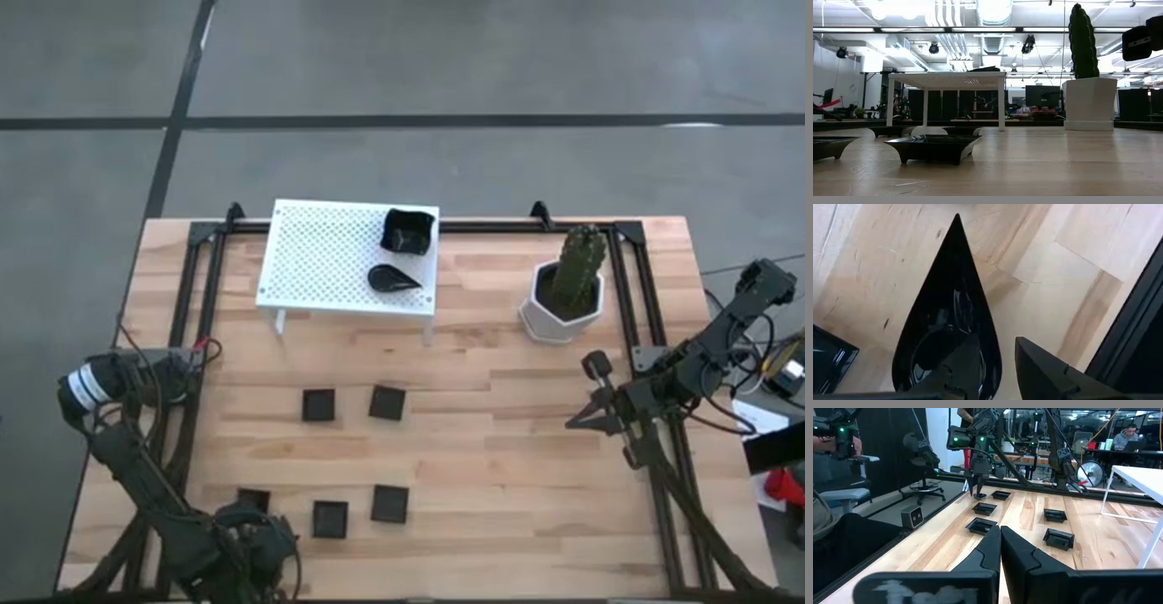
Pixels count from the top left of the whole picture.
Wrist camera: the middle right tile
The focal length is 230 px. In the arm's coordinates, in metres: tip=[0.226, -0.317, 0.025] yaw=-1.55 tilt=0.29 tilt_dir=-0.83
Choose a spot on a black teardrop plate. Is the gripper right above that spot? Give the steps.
Black teardrop plate: pixel (948, 310)
Going straight down, the gripper lands at: (999, 345)
Error right in the picture ≈ -0.024 m
Error up in the picture ≈ 0.017 m
Picture right, in the arm's axes = (cos(yaw), sin(yaw)) = (cos(-1.55), sin(-1.55)) = (0.021, -1.000)
Picture up, in the arm's axes = (-sin(yaw), cos(yaw)) = (1.000, 0.021)
Move = error right · picture right + error up · picture up = -0.024 · (0.021, -1.000) + 0.017 · (1.000, 0.021) = (0.016, 0.024) m
New position = tip + move = (0.226, -0.317) + (0.016, 0.024) = (0.242, -0.293) m
Distance to move = √(0.016² + 0.024²) = 0.029 m
Lined up (within 0.02 m)? 0.029 ≥ 0.02, so no
